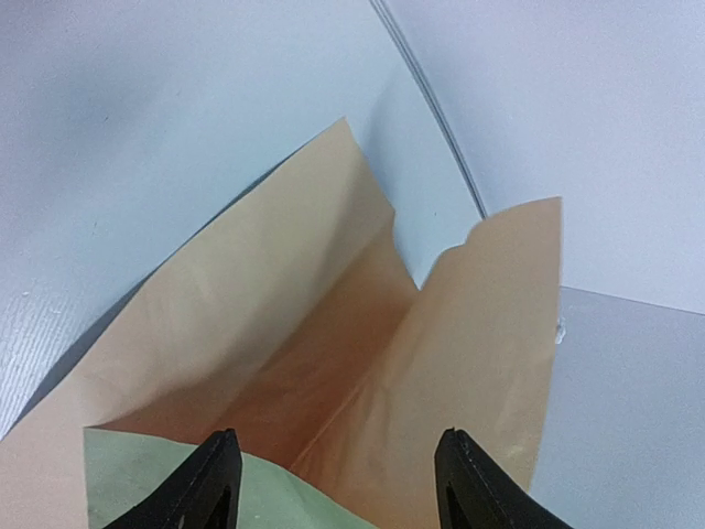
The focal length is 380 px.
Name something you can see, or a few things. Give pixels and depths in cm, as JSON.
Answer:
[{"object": "tan paper", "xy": [331, 320], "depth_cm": 36.8}]

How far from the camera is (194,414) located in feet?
0.865

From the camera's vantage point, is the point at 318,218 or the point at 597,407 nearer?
the point at 318,218

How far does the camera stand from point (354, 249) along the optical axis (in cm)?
38.0

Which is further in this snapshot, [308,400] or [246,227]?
[308,400]

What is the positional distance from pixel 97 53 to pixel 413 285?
415mm

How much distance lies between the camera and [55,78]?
15.5cm

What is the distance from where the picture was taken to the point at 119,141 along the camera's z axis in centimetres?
19.5

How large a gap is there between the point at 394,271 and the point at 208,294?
0.772 feet

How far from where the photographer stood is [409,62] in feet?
1.351

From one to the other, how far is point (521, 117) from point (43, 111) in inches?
20.38

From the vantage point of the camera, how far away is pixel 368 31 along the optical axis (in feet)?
1.129

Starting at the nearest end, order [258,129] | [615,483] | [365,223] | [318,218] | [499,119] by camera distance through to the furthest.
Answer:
[258,129]
[318,218]
[365,223]
[499,119]
[615,483]

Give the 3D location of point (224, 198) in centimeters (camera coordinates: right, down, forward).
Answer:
(-8.6, -4.3, 26.1)

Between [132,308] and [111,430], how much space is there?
0.300ft

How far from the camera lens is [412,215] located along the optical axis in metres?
0.460

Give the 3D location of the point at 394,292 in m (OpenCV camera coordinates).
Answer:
(0.060, 0.041, 0.434)

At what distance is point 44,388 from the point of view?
0.173m
